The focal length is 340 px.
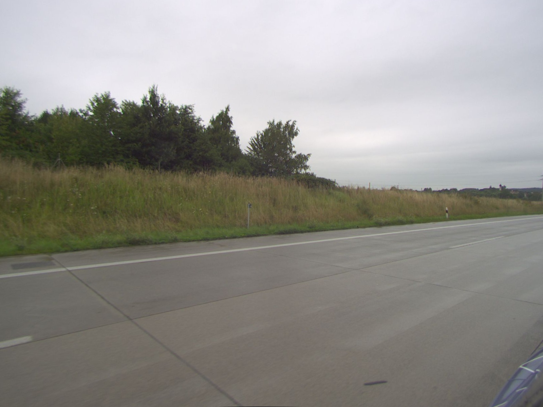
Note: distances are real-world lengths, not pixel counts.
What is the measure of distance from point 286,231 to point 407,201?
73.2ft

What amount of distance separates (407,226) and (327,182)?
37.0 feet

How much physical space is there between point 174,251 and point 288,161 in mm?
38190

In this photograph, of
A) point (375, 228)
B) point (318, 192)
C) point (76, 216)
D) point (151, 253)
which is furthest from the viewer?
point (318, 192)

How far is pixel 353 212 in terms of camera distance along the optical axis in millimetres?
26205

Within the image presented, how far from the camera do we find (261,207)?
20.2m

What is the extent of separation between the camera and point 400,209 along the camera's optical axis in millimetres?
31129

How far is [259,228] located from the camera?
612 inches

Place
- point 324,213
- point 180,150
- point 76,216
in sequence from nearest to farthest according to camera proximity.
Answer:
point 76,216, point 324,213, point 180,150

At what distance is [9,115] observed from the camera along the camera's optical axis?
98.2 feet

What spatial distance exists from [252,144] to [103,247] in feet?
138

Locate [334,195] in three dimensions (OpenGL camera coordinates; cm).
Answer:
(519, 60, -2798)

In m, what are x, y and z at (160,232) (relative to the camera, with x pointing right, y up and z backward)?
(-4.18, -1.06, -12.58)

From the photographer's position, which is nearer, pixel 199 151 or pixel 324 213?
pixel 324 213

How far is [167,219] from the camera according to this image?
51.7 ft

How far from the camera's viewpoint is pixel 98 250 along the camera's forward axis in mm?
9789

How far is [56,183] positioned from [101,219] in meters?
3.44

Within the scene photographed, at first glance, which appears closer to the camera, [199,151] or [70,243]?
[70,243]

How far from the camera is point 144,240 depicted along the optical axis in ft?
36.8

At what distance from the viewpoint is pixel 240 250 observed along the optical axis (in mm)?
9836

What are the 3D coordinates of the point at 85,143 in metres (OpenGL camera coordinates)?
(-17.01, 5.26, -30.18)

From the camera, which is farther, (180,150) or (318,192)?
(180,150)

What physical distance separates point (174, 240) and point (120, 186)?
7142 mm
